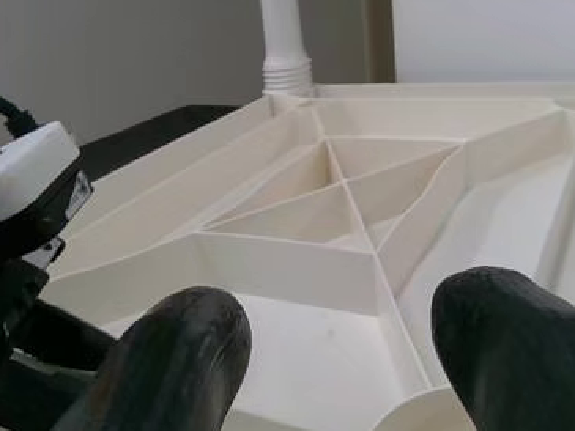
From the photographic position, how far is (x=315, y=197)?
386 millimetres

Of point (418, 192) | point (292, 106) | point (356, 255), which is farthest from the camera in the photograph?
point (292, 106)

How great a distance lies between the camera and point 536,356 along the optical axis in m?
0.072

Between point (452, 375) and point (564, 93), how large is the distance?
46.3cm

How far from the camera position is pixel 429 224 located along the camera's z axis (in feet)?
1.252

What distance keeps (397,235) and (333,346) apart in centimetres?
7.6

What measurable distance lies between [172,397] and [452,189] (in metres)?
0.382

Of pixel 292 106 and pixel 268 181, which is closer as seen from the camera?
pixel 268 181

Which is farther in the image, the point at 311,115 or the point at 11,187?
the point at 311,115

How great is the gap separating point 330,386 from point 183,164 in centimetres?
26.0

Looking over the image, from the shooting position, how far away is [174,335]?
0.078 meters

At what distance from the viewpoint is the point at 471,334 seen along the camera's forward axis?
0.089 metres

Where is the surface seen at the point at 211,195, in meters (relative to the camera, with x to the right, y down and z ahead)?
(-0.058, -0.015, 0.489)

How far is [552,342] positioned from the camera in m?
0.072

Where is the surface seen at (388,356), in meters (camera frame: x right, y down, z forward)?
(0.045, 0.063, 0.284)

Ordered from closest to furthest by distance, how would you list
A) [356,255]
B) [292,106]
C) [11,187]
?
[11,187]
[356,255]
[292,106]

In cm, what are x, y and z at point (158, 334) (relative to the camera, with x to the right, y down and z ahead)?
(-1.6, 1.5, 7.8)

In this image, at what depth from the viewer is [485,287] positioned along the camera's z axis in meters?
0.091

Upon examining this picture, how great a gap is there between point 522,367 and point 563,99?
480 millimetres

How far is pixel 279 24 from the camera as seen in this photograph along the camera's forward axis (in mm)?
637

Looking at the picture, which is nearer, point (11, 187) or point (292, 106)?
point (11, 187)

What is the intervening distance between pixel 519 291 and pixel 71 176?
0.171m

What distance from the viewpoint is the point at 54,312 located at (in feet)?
0.848
